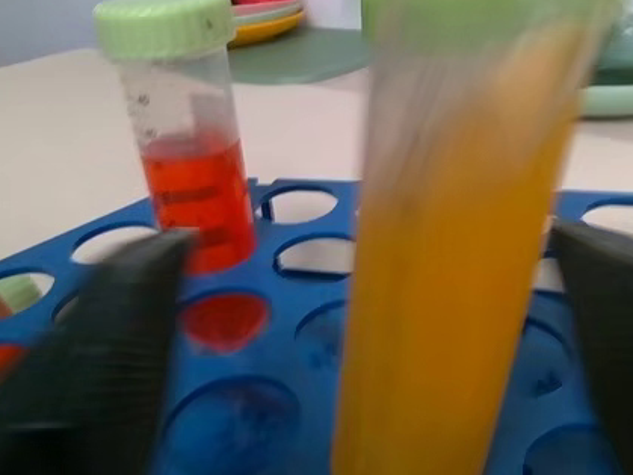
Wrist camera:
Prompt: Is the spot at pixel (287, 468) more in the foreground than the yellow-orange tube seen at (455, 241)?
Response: No.

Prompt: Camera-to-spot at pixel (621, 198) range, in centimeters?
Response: From the lens, the spot at pixel (621, 198) is about 18.5 cm away.

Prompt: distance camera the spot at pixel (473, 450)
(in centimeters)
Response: The depth at the spot at pixel (473, 450) is 9.4 cm.

